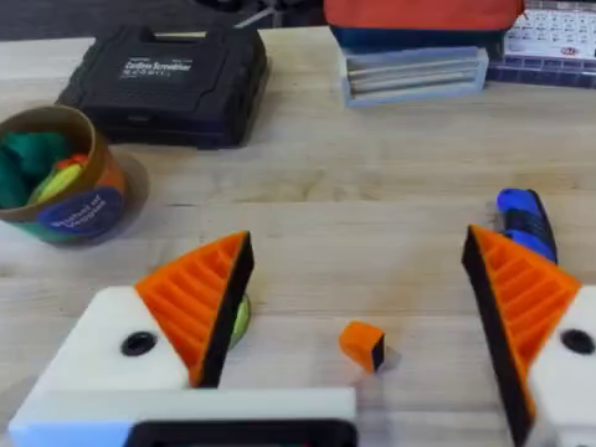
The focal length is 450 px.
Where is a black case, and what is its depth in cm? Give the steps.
Location: (170, 77)
Edge pixels: (66, 86), (262, 88)
Size in pixels = √((262 - 66)² + (88 - 86)²) = 196 px
True size ≈ 24.1 cm
Depth = focal length × true size / size in pixels = 450 × 24.1 / 196 = 55.3 cm
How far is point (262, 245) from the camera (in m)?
0.507
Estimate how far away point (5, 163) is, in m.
0.480
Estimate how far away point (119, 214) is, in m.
0.529
